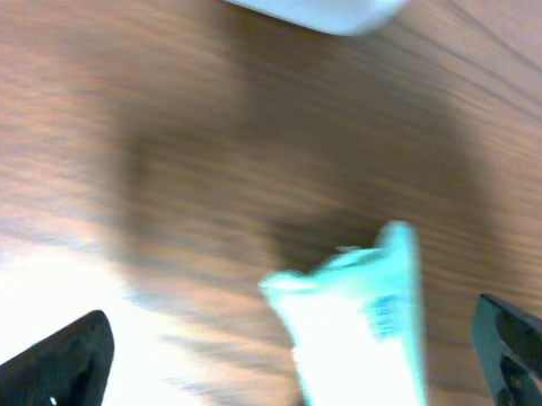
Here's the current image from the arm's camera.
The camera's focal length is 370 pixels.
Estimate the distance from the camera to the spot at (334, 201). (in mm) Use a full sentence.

Measured from the camera, the spot at (334, 201) is 185 mm away.

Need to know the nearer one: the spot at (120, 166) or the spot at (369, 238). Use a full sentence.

Of the spot at (120, 166) and the spot at (369, 238), the lower depth value goes to the spot at (120, 166).

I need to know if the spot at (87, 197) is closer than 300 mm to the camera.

yes

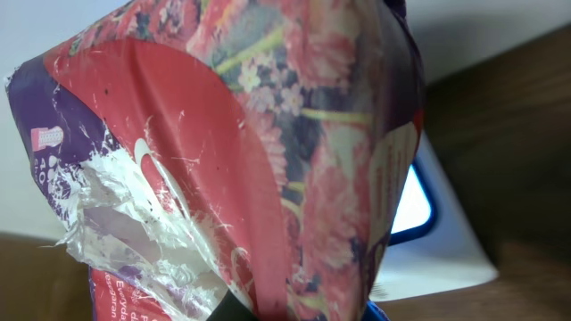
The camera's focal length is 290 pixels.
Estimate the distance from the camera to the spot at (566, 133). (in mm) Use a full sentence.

Measured from the camera, the spot at (566, 133) is 188 mm away.

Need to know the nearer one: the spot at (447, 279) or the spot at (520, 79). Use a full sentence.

Of the spot at (447, 279) and the spot at (520, 79), the lower depth value goes to the spot at (447, 279).

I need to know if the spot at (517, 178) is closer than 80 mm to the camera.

no

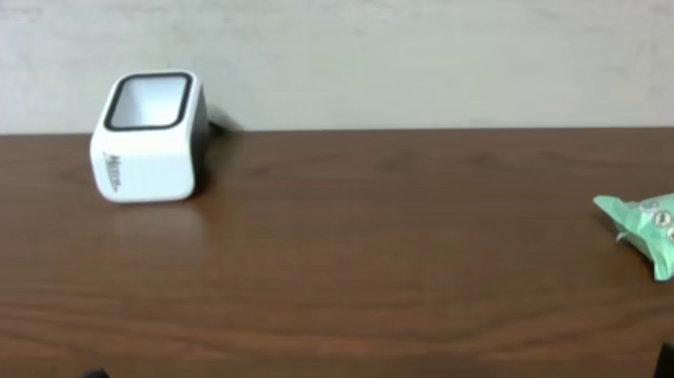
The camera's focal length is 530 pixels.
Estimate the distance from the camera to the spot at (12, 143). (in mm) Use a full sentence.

Measured from the camera, the spot at (12, 143) is 634 mm away.

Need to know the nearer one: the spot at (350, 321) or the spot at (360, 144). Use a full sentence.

Of the spot at (350, 321) and the spot at (360, 144), the lower depth value goes to the spot at (350, 321).

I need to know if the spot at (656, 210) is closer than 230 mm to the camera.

no

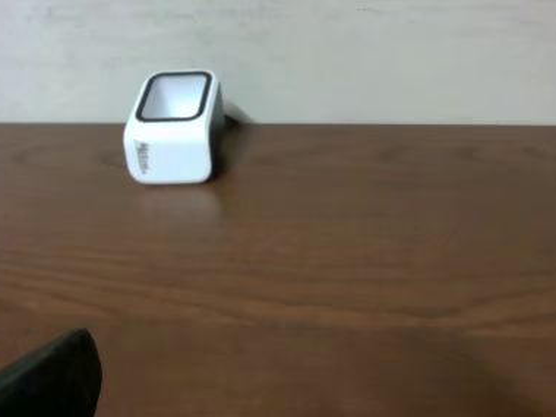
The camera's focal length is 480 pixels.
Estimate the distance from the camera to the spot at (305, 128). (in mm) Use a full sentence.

Measured from the camera, the spot at (305, 128) is 609 mm away.

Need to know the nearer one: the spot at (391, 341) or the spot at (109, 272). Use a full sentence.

Of the spot at (391, 341) and the spot at (109, 272), the lower depth value goes to the spot at (391, 341).

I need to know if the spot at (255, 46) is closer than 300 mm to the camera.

no

